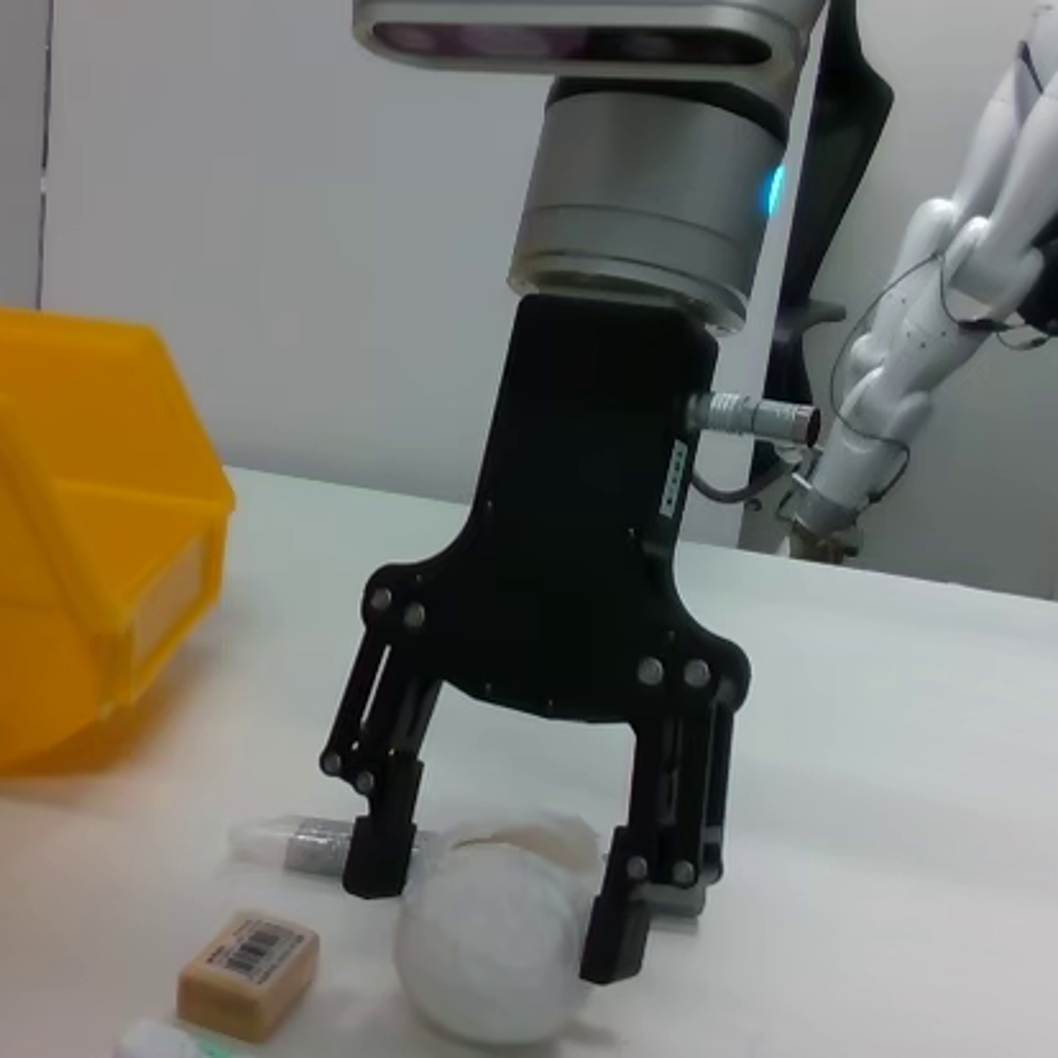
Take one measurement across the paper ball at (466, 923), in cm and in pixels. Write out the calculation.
Physical size: about 4.2 cm
Edges: (398, 916), (584, 937)
Size in pixels = sqrt((584 - 398)^2 + (937 - 916)^2) = 187 px
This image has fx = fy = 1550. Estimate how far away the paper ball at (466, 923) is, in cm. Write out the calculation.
Distance from the camera = focal length * physical size / size in pixels = 1550 * 4.2 / 187 = 34.8 cm
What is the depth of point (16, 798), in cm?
46.0
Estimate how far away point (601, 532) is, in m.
0.34
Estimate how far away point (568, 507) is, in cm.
34.4
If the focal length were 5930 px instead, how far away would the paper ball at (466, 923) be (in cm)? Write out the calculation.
Distance from the camera = focal length * physical size / size in pixels = 5930 * 4.2 / 187 = 133.2 cm
